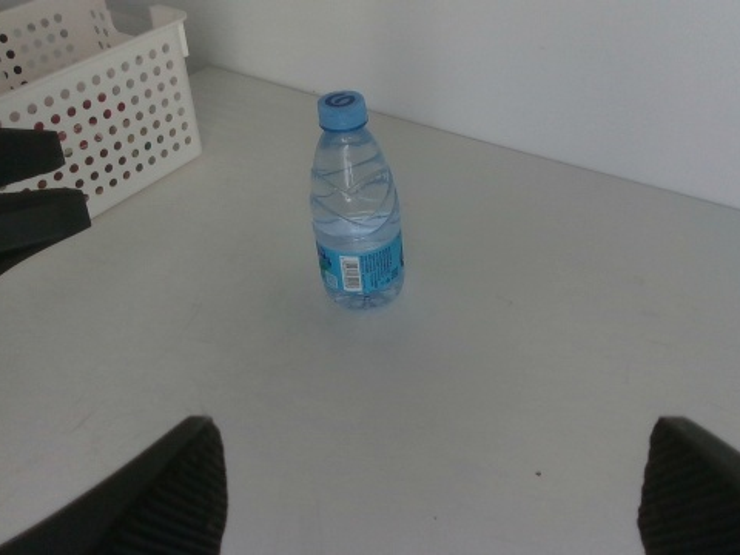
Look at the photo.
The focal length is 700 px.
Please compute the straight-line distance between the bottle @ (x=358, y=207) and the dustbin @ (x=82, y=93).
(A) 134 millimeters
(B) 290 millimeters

B

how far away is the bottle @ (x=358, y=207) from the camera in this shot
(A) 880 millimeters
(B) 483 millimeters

B

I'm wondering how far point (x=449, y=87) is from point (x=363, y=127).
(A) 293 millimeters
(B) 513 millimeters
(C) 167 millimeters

A

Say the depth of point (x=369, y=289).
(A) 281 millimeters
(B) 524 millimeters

B

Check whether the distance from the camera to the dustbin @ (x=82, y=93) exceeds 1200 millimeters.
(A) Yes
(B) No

B

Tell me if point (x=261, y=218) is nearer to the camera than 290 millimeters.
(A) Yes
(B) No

B

